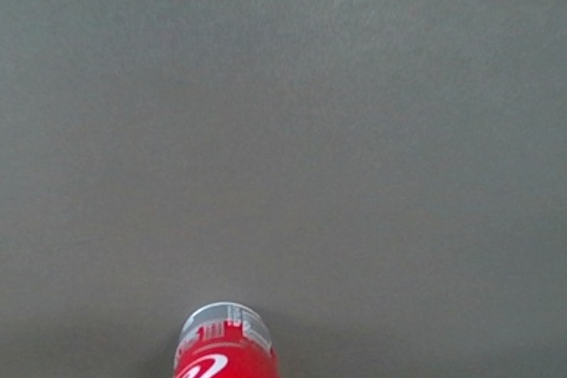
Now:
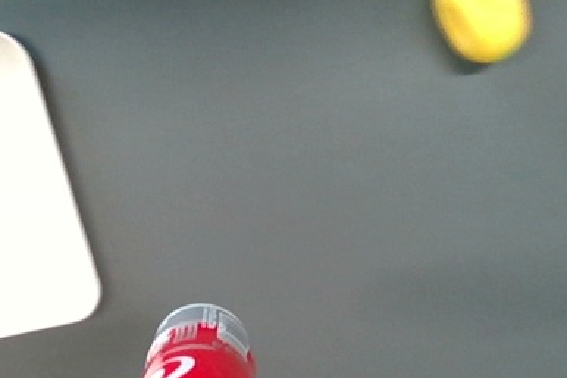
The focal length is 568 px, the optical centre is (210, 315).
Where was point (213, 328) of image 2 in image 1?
moved
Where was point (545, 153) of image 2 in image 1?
out of view
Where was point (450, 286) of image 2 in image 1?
[482, 206]
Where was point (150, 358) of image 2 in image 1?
moved
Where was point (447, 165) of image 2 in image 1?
out of view
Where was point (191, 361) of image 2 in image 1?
moved
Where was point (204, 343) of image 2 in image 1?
moved
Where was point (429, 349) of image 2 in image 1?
[443, 326]
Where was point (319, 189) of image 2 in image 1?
[233, 9]
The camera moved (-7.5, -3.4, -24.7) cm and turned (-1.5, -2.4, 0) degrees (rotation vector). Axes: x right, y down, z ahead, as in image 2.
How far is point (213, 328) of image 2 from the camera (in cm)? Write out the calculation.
Same point in image 1: it moved, so can't triangulate
Depth by eye ≈ 21.4 cm
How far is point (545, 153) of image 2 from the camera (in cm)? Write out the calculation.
Same point in image 1: out of view, so can't triangulate
Depth by eye ≈ 47.7 cm
